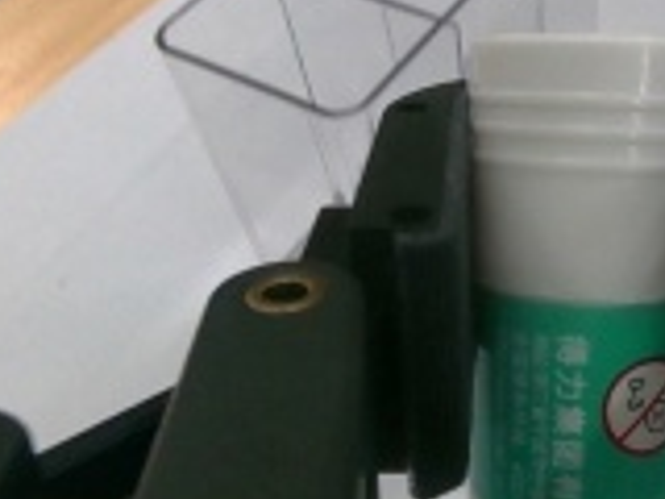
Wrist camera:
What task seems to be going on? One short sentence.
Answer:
A gripper seems to be grasping or moving up against a labelled container.
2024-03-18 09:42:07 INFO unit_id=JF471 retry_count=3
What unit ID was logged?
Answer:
The logged unit ID was JF471.
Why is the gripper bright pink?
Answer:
It isn't pink; it's black.
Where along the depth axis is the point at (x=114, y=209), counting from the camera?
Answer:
around 0.344 m
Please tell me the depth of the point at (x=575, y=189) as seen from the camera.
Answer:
around 0.095 m
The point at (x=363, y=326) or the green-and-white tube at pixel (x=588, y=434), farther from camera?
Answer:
the green-and-white tube at pixel (x=588, y=434)
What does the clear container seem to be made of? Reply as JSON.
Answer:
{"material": "clear plastic"}
